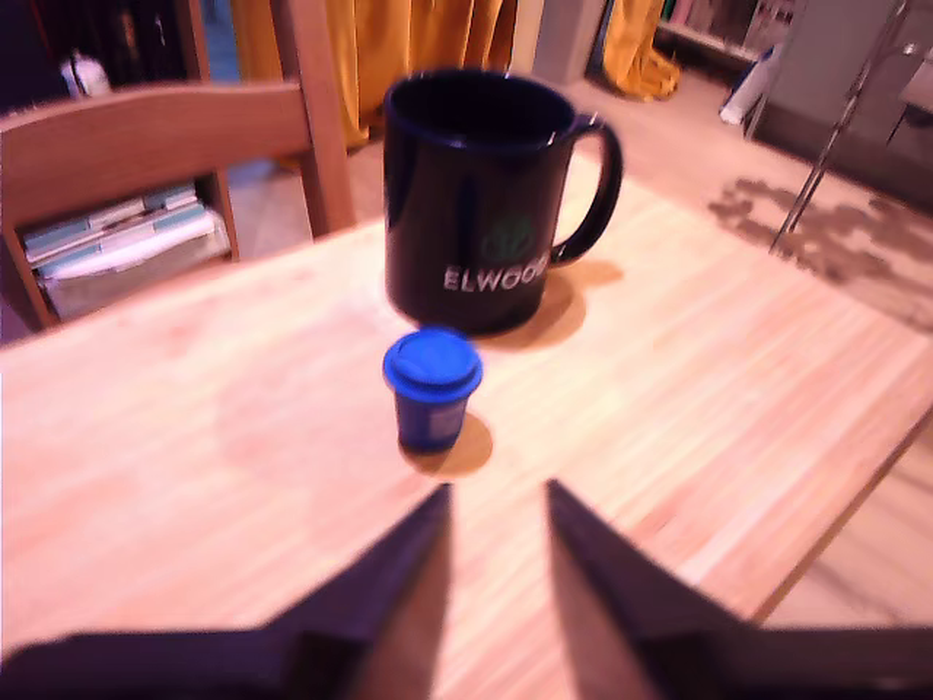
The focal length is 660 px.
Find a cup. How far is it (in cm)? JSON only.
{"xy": [432, 368], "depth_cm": 23.2}
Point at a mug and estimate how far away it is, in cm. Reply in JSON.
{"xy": [497, 251], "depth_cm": 27.9}
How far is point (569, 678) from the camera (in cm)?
20.1
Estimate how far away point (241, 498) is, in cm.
23.6
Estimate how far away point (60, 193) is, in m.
0.400
